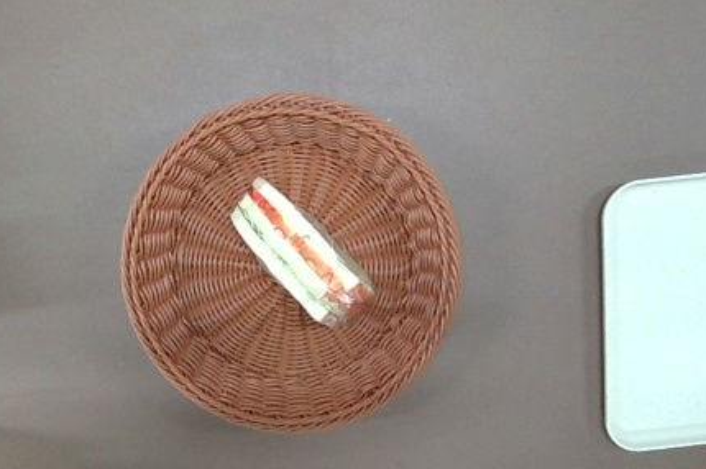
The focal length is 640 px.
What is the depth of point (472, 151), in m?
0.581
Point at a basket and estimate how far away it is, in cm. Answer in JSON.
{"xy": [181, 328], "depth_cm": 59.3}
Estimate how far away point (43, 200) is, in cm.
59.3
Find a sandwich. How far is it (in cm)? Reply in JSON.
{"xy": [299, 253], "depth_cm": 50.1}
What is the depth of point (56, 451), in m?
0.643
